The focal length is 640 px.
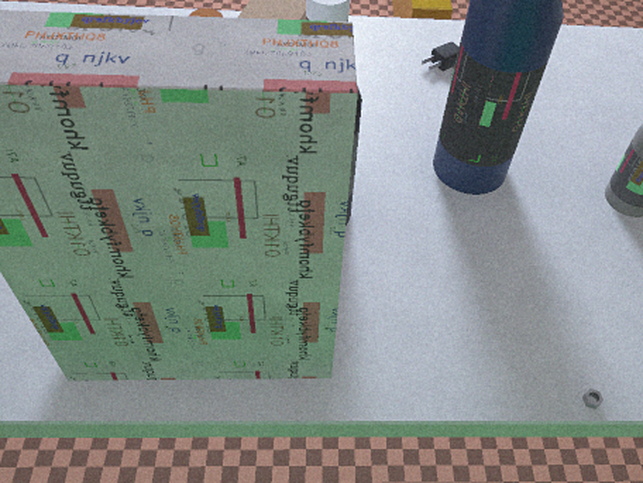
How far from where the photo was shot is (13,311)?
1.773ft

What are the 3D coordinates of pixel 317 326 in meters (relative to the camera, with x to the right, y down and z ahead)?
(-0.002, 0.058, 0.446)

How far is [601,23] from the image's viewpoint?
210.1cm

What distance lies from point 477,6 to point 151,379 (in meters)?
0.385

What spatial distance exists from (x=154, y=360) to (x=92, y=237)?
0.147 meters

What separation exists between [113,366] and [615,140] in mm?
552

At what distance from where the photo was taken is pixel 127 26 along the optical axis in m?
0.305

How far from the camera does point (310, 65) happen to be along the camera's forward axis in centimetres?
29.2

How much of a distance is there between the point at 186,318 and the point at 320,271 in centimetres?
10.3

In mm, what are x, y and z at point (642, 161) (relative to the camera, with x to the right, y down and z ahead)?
(293, -73, 571)

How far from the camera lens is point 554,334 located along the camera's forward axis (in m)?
0.539

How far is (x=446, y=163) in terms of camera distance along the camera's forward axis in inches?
24.41

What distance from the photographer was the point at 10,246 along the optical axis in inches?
14.52

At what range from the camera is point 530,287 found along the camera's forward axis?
22.31 inches

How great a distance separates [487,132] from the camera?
1.853 feet

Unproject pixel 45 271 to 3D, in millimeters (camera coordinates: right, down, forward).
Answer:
(-162, 17, 389)
